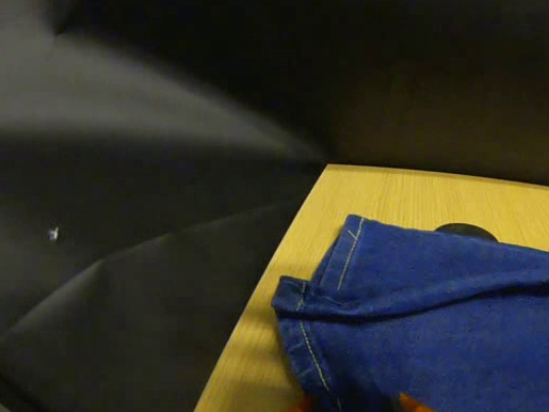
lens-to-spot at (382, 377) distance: 14 cm
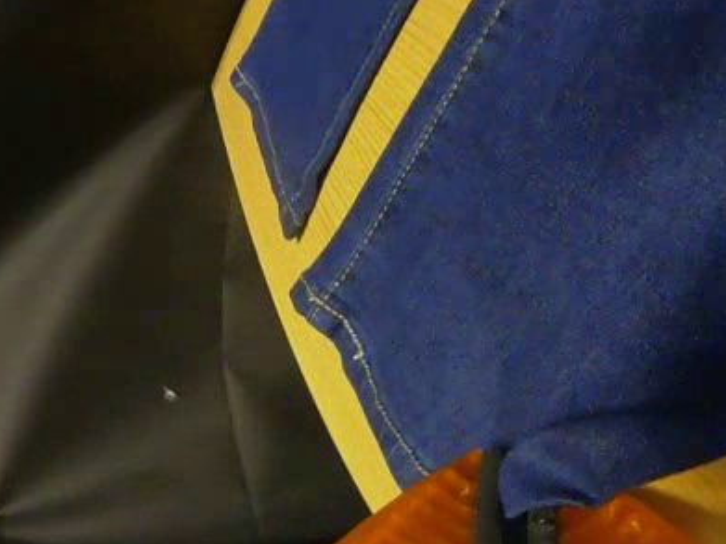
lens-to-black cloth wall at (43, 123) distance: 44 cm
